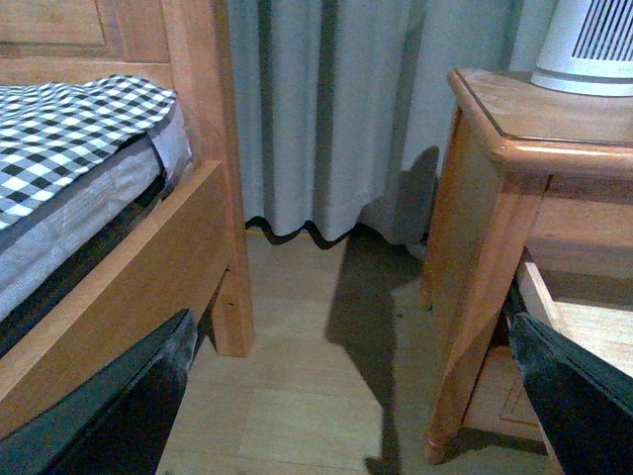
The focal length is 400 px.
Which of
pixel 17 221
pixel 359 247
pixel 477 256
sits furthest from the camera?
pixel 359 247

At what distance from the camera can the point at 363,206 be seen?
1039 millimetres

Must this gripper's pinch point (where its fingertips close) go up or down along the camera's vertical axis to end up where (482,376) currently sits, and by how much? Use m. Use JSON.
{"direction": "down", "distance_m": 0.141}

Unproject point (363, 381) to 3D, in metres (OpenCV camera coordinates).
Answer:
(0.085, 0.247, 0.704)

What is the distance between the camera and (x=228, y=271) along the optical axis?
0.604m

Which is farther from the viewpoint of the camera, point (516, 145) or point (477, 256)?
point (477, 256)

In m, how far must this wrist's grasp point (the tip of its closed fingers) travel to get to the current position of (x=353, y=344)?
0.703

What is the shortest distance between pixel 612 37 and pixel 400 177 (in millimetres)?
497

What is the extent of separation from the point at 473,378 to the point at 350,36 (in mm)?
654

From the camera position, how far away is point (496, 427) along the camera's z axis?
523 millimetres

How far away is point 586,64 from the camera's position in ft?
1.545

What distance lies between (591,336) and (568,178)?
0.453ft

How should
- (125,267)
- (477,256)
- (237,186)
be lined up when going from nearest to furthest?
1. (125,267)
2. (477,256)
3. (237,186)

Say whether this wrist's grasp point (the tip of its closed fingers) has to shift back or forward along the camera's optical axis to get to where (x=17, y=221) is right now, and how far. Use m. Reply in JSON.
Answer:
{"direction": "forward", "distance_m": 0.145}

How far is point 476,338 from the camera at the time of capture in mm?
444

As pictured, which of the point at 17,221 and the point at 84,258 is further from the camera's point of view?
the point at 84,258

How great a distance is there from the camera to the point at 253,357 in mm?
749

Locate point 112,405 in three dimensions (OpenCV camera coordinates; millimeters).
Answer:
(-35, 28, 68)

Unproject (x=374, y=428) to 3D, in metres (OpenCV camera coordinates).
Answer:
(0.093, 0.297, 0.628)

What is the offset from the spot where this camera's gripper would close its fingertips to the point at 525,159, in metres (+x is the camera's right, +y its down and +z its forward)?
(0.162, -0.089, 0.217)

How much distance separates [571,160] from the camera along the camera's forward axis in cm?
31.2

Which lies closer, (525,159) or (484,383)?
(525,159)

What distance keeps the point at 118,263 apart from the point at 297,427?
44.0 centimetres

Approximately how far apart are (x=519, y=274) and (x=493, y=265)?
2.6 cm

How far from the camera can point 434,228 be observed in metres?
0.693

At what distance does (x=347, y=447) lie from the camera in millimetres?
601

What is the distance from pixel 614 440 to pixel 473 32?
844mm
